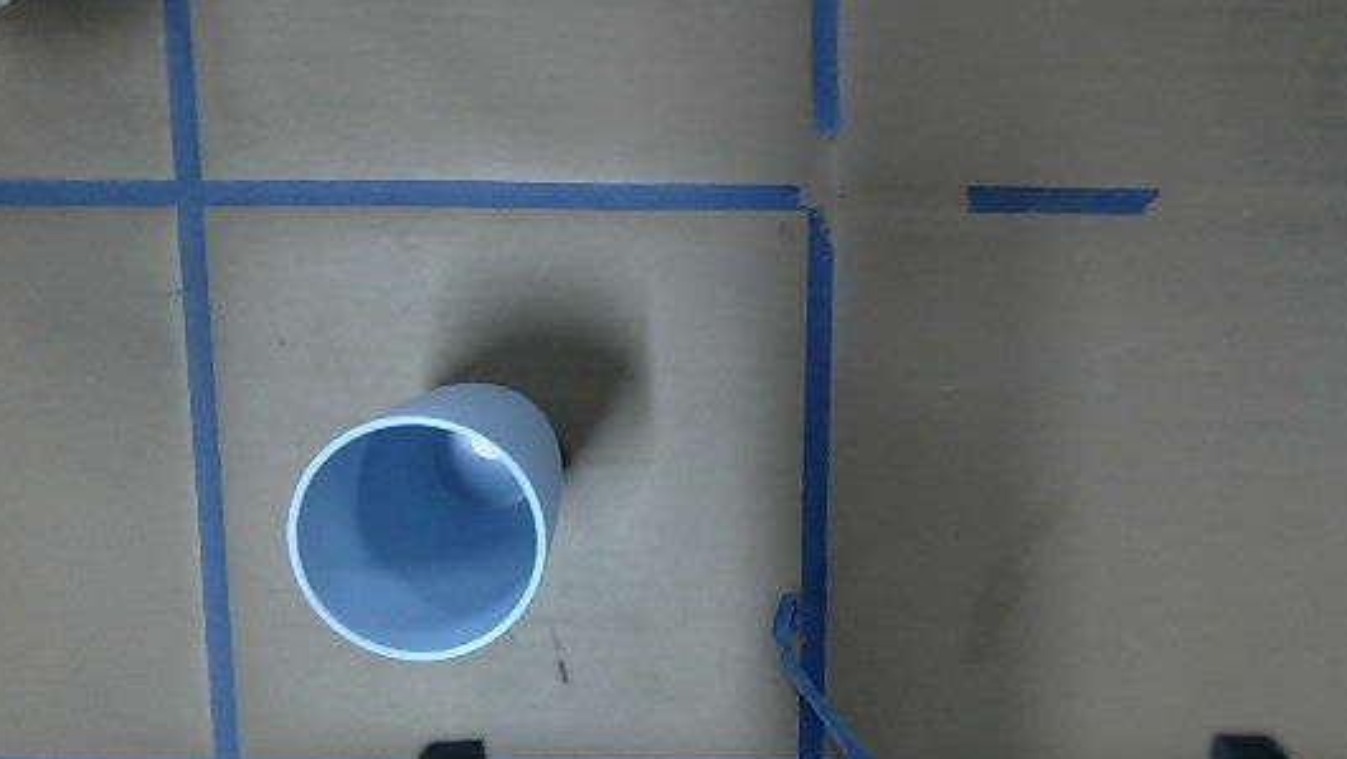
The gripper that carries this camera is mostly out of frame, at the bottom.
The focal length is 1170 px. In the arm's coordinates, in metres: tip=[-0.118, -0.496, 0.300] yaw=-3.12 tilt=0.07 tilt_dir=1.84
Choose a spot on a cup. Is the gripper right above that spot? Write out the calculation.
Cup: at (419, 519)
Going straight down, the gripper lands at: (782, 342)
Error right in the image ≈ -0.136 m
Error up in the image ≈ -0.059 m
Image right, in the arm's axes = (cos(yaw), sin(yaw)) = (cos(-3.12), sin(-3.12)) = (-1.000, -0.022)
Image up, in the arm's axes = (-sin(yaw), cos(yaw)) = (0.022, -1.000)
Move = error right × image right + error up × image up = -0.136 × (-1.000, -0.022) + (-0.059) × (0.022, -1.000) = (0.135, 0.062) m
New position = tip + move = (-0.118, -0.496) + (0.135, 0.062) = (0.017, -0.434) m
Length of the move = √(0.135² + 0.062²) = 0.149 m
Lined up (within 0.02 m)? 0.149 ≥ 0.02, so no
